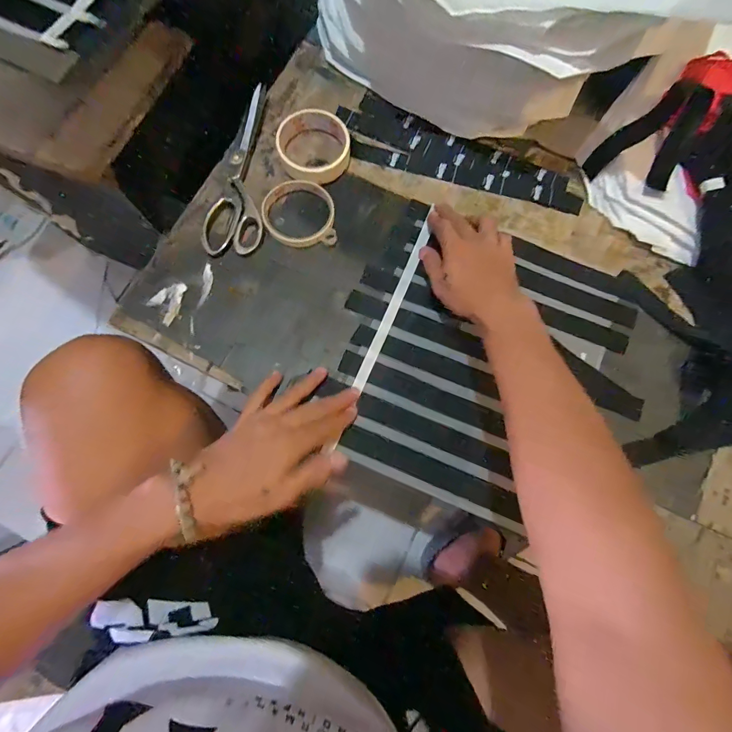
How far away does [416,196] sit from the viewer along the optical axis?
1.565ft

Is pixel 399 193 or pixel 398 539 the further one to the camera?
pixel 398 539

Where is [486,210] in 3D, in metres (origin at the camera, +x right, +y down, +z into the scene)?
(0.153, -0.197, 0.473)

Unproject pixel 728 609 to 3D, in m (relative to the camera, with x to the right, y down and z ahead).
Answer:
(0.340, 0.228, 0.349)

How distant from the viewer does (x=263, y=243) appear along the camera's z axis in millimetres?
444

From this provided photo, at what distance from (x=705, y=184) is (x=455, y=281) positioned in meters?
0.333

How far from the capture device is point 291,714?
0.253m

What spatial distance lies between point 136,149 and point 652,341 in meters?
0.667

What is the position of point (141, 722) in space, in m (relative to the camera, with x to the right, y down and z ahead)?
(-0.136, 0.215, 0.226)

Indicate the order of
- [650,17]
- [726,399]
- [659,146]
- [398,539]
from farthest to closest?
[398,539] > [659,146] > [726,399] > [650,17]

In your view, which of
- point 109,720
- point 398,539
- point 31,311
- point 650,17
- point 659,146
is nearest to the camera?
point 109,720

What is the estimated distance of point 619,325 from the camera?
1.452 feet

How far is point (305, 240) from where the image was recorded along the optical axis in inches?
17.56

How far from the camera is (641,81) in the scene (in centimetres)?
46.6

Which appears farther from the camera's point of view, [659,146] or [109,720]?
[659,146]

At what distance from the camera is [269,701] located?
0.840ft

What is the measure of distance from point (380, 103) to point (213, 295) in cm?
34.0

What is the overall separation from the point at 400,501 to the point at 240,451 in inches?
19.56

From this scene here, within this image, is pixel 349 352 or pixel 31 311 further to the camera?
pixel 31 311

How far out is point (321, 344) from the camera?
41.8cm

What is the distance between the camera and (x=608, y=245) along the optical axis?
0.463 meters

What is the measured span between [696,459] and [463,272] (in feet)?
1.035

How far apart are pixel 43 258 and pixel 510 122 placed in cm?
99.2
